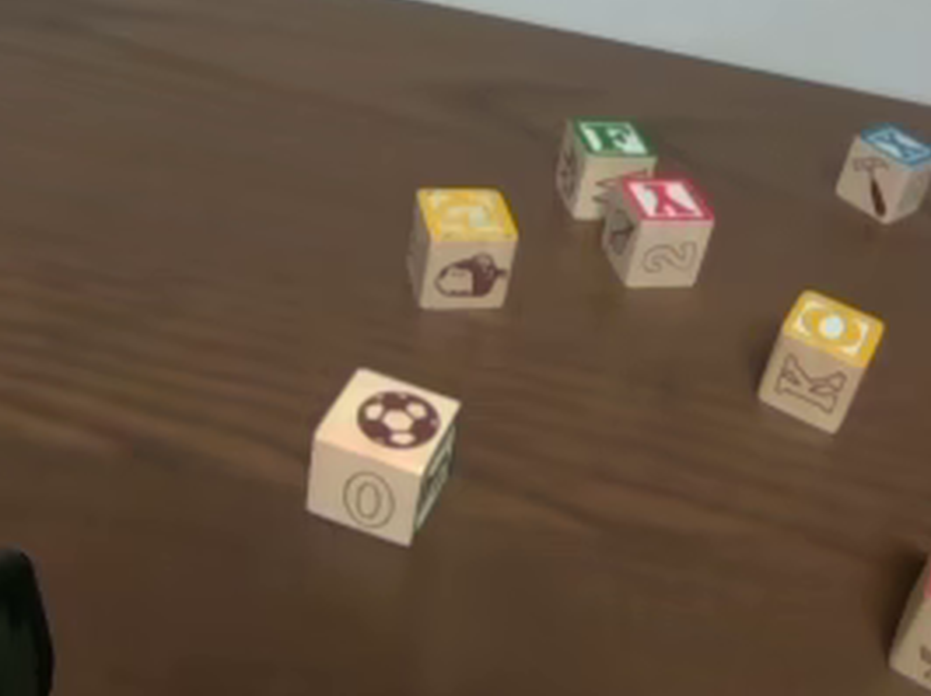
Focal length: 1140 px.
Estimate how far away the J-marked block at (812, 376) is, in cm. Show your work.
Physical span ≈ 4.1 cm
Edge pixels: (795, 418), (843, 305)
Span in pixels = √((843 - 795)² + (418 - 305)²) = 123 px
Distance = focal length × physical span / span in pixels = 1140 × 4.1 / 123 = 38.0 cm
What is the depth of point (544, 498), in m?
0.329
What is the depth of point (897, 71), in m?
0.623
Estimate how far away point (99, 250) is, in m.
0.382
